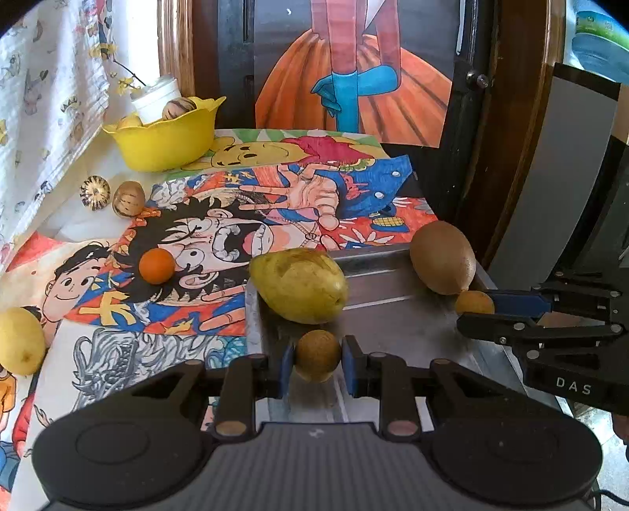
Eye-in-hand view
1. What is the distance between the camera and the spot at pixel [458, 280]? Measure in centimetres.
Approx. 20.6 cm.
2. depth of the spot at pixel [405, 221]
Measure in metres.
Approx. 0.313 m.
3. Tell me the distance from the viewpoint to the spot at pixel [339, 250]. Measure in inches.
Approx. 9.9 in.
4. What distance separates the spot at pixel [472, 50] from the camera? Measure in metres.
Approx. 0.609 m.
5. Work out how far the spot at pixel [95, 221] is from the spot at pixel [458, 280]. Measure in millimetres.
Approx. 428 mm.
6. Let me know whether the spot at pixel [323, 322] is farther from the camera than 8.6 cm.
Yes.
